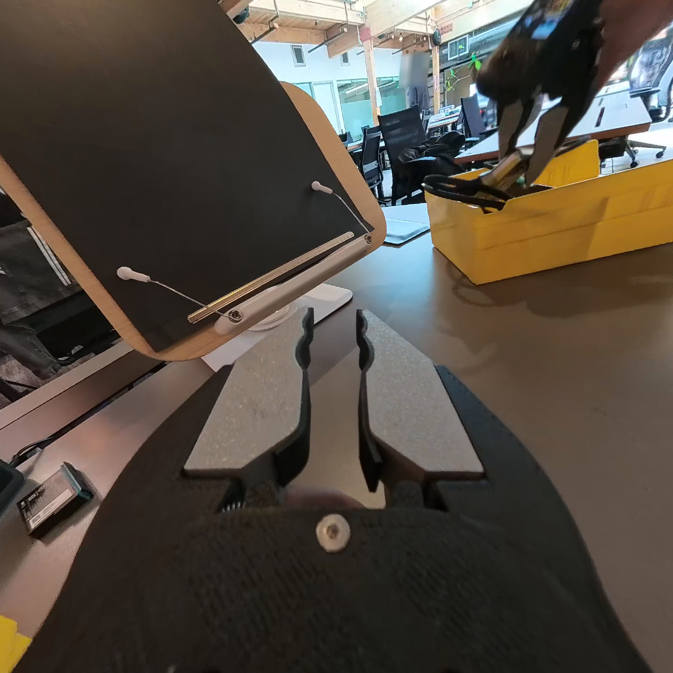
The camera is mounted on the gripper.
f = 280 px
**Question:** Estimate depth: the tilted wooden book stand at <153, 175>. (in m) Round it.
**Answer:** The depth is 0.25 m.

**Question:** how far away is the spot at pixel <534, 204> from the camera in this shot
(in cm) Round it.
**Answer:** The depth is 31 cm.

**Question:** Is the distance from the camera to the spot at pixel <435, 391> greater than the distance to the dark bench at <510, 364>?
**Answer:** no

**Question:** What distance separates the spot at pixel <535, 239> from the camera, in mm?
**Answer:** 332 mm, roughly.

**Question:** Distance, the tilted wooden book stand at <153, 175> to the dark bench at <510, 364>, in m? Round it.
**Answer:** Somewhere around 0.36 m.

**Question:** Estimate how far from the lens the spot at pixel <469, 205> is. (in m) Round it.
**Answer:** Close to 0.32 m.

